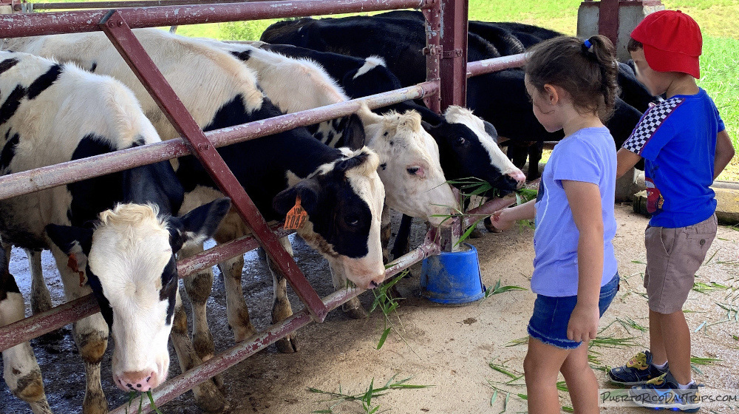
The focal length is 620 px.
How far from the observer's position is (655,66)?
264 cm

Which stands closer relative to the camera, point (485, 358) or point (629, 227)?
point (485, 358)

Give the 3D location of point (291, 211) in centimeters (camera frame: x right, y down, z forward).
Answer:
(-37, 2, 291)

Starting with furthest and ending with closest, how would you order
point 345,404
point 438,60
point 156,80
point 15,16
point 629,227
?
point 629,227 → point 438,60 → point 345,404 → point 156,80 → point 15,16

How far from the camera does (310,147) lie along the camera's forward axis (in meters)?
3.37

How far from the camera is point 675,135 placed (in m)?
2.69

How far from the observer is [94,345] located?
9.88ft

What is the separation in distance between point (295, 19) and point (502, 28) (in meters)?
2.55

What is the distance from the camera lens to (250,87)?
11.9ft

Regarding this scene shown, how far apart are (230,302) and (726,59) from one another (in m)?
11.5

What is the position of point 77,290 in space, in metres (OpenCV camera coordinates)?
(-1.47, 0.42, 3.12)

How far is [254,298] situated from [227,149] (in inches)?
57.5

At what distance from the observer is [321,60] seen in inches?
199

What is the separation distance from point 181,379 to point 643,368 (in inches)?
88.9

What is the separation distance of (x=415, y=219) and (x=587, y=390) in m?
4.17

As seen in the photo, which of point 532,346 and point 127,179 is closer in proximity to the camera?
point 532,346

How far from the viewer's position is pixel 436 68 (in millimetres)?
3971

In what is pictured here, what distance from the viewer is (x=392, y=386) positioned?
10.6ft

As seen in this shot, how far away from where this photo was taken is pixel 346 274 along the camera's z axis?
3.30 meters

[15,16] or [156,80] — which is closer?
[15,16]

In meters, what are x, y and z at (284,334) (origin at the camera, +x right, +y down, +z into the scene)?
(-0.43, 0.64, 3.10)

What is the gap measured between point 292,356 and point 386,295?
71 centimetres

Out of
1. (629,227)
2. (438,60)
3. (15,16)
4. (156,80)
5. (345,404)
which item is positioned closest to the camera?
(15,16)
